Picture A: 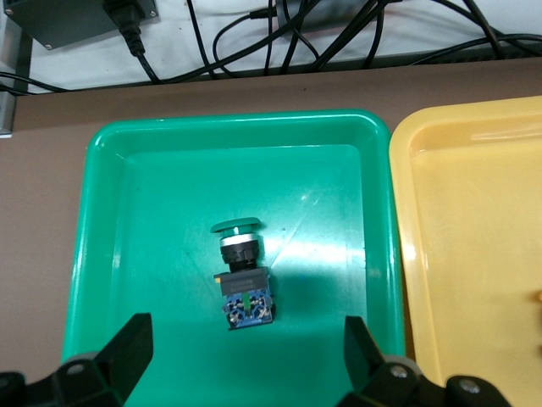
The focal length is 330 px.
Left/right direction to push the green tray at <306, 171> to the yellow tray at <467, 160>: right.
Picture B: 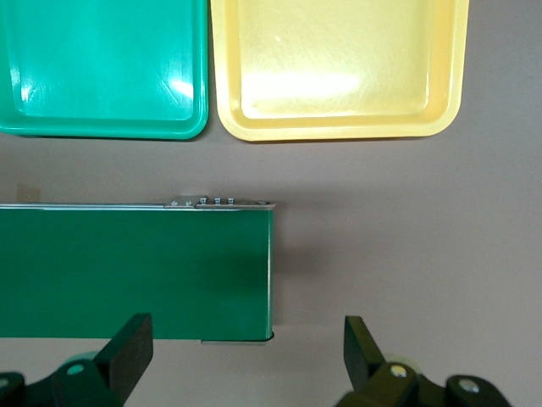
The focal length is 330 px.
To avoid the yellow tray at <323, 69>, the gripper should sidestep left.
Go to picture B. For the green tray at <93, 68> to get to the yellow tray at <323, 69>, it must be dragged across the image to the right.
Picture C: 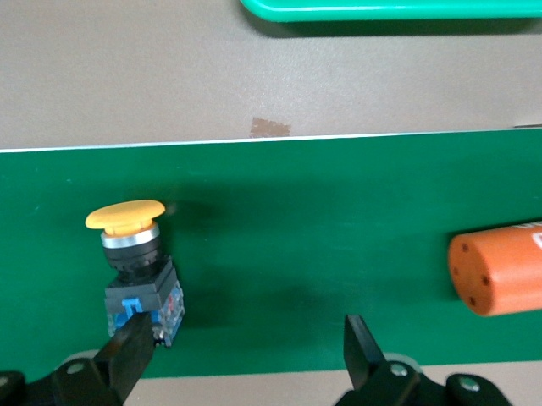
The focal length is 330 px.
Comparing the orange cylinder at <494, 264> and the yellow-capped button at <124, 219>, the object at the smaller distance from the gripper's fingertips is the yellow-capped button.
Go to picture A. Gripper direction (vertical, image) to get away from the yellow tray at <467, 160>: down.
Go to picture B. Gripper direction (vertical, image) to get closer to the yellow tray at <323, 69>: up.
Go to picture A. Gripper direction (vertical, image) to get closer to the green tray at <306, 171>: up.
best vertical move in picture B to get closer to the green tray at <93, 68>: up
